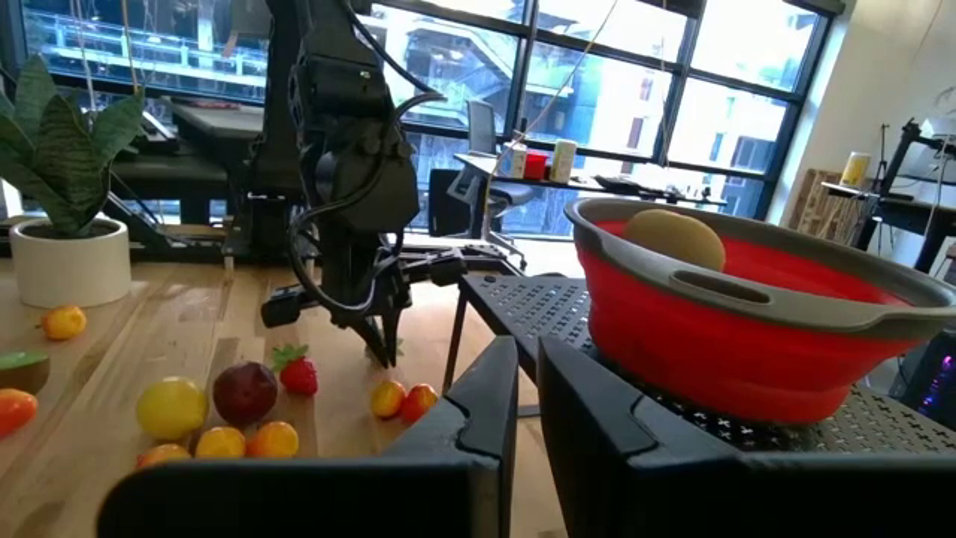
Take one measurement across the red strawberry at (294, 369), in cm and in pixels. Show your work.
True size ~ 4.9 cm
Edge pixels: (286, 344), (303, 394)
Apparent size = sqrt((303 - 286)**2 + (394 - 344)**2) = 53 px
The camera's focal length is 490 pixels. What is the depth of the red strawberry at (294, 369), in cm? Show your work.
Depth = focal length * true size / apparent size = 490 * 4.9 / 53 = 45.3 cm
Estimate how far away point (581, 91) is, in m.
3.65
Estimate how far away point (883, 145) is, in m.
3.77
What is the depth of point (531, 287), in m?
0.38
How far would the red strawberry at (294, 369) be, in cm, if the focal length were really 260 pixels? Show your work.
Depth = focal length * true size / apparent size = 260 * 4.9 / 53 = 24.0 cm
